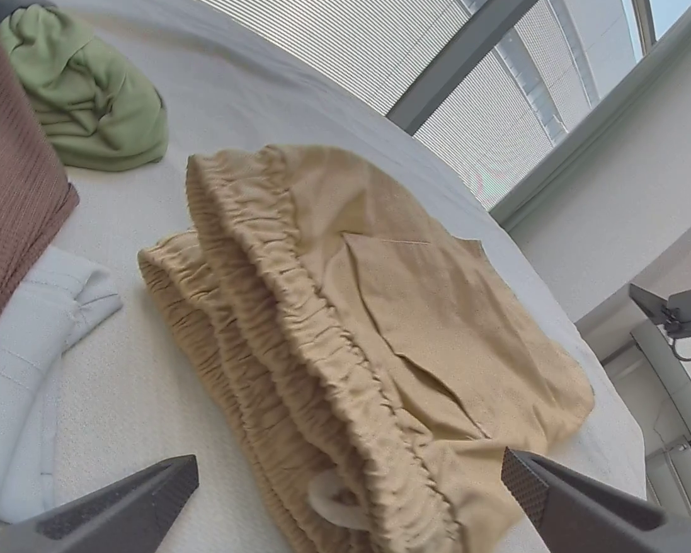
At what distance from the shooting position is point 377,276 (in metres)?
0.173

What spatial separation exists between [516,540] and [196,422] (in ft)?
0.634

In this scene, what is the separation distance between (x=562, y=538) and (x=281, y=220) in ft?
0.406

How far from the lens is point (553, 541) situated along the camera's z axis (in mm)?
58

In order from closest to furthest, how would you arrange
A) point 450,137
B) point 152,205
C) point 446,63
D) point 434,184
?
point 152,205 < point 434,184 < point 446,63 < point 450,137

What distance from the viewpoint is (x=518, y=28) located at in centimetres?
115.2

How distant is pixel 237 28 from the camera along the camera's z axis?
2.276ft

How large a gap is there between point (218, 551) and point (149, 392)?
0.179 ft

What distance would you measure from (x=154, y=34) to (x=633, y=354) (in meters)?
2.856

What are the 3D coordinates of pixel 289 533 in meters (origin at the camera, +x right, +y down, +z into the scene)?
(-0.018, 0.082, 0.086)

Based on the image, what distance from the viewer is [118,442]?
77 millimetres

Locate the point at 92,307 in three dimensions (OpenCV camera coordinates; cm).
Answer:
(-8.6, 1.0, 9.4)

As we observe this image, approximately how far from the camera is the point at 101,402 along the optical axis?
0.081m

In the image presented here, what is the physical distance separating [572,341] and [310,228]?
804 millimetres

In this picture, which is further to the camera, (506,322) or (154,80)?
(506,322)

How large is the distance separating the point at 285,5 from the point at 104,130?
3.721 feet

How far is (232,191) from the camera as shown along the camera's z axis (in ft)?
0.320

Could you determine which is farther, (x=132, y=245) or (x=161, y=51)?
(x=161, y=51)

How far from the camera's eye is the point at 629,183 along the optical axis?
5.022ft

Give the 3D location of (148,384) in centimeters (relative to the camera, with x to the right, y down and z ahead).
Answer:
(-6.6, 3.5, 9.5)

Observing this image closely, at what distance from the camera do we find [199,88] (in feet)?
0.881

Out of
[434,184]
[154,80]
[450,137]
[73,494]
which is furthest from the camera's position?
[450,137]

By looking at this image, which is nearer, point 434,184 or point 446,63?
point 434,184
